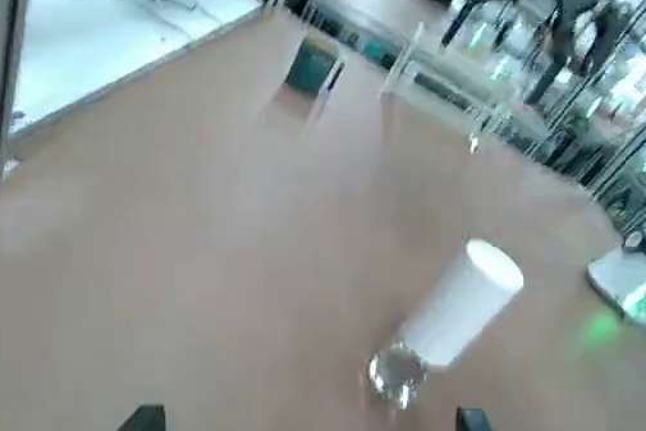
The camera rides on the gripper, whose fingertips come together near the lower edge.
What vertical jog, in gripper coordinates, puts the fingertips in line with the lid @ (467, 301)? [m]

Down by 0.027 m.

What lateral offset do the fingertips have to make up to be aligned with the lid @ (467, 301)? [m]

Right by 0.115 m.

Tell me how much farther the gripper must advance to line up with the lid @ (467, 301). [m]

Around 0.283 m.

